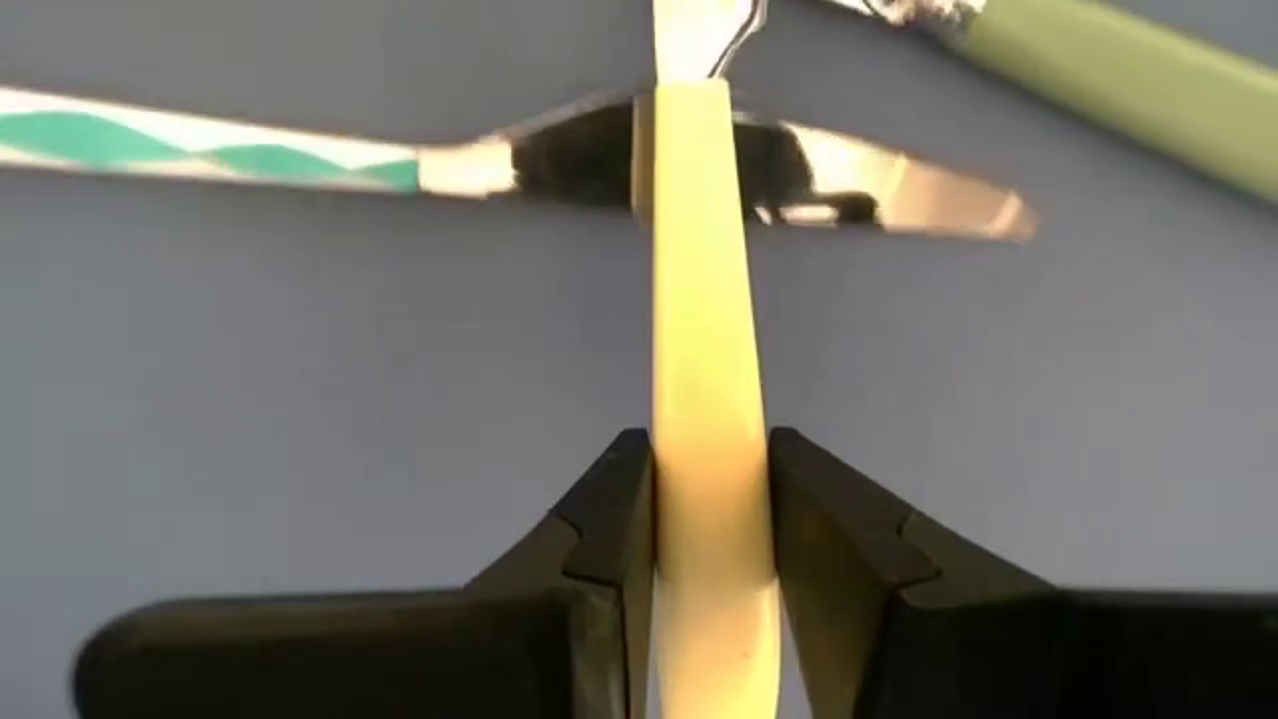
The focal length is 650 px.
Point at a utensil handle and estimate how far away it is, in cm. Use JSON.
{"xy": [715, 572], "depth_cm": 9.2}
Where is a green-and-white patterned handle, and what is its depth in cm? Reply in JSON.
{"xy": [64, 132], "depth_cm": 10.8}
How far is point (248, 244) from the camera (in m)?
0.12
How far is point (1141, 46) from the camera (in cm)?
11.5
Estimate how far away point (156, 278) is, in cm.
12.3
